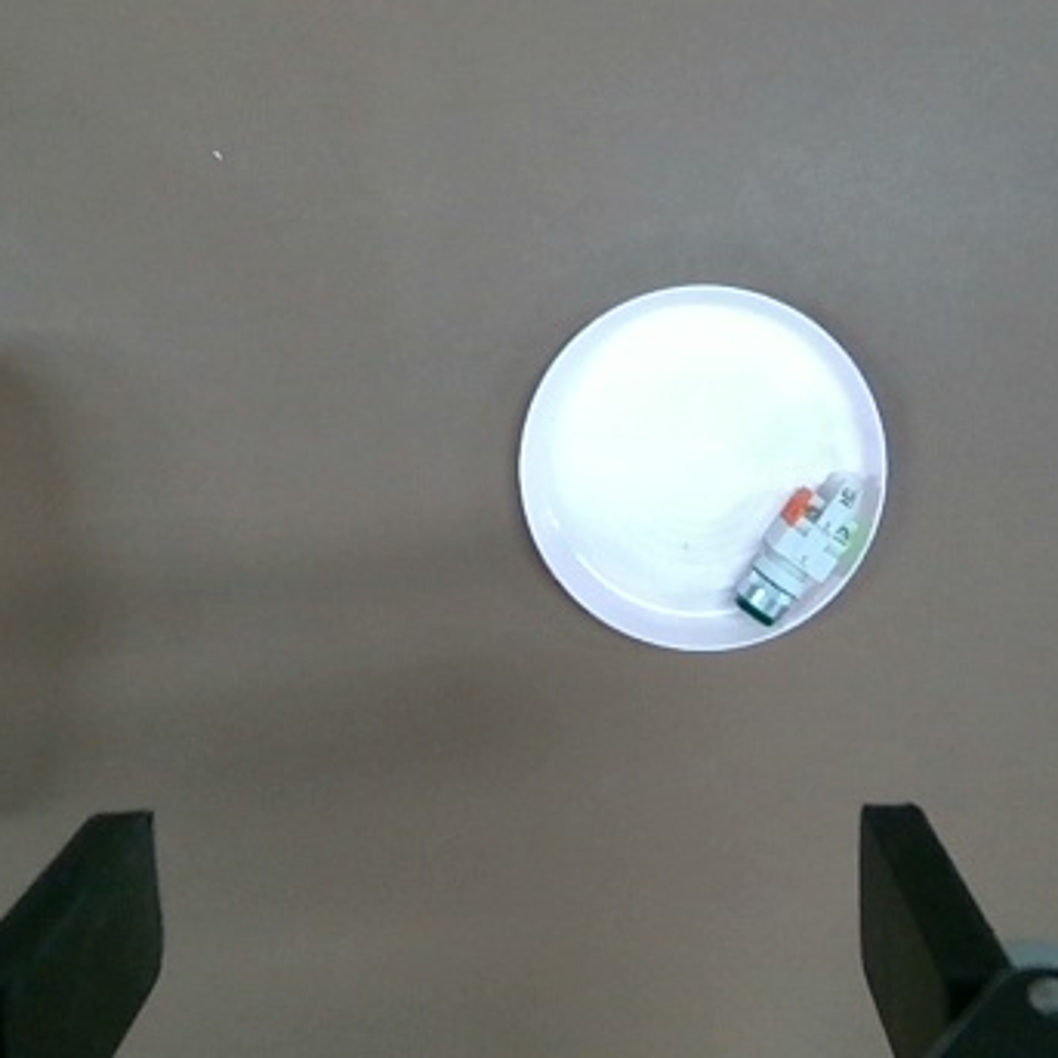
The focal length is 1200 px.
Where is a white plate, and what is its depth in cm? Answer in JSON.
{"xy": [680, 421], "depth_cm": 61.7}
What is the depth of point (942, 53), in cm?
60.9
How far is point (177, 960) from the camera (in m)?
0.634
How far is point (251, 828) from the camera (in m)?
0.631
